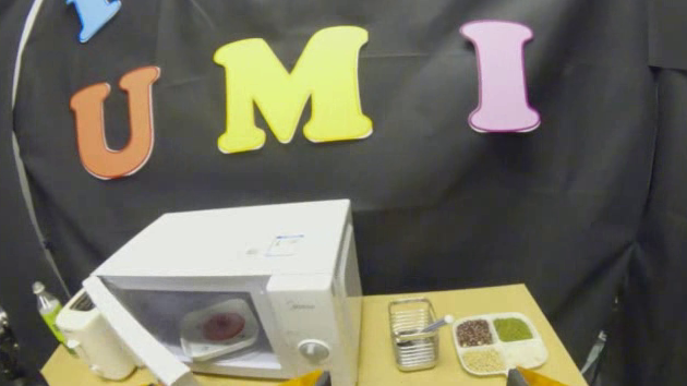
If I'm looking through this camera, how far away is point (522, 16) in inches? A rough figure will do.
Answer: 25
If I'm looking through this camera, how far away is point (304, 70) in inches? A rough figure will do.
Answer: 30
If I'm looking through this camera, how far away is point (278, 357) in inches? A rough figure will do.
Answer: 17
If I'm looking through this camera, how far away is point (373, 285) in inches? A rough figure will do.
Answer: 34
If I'm looking through this camera, how far away is point (151, 40) in inches? A rough figure will do.
Answer: 27
If I'm looking through this camera, how far away is point (533, 60) in inches? A rough figure will do.
Answer: 26
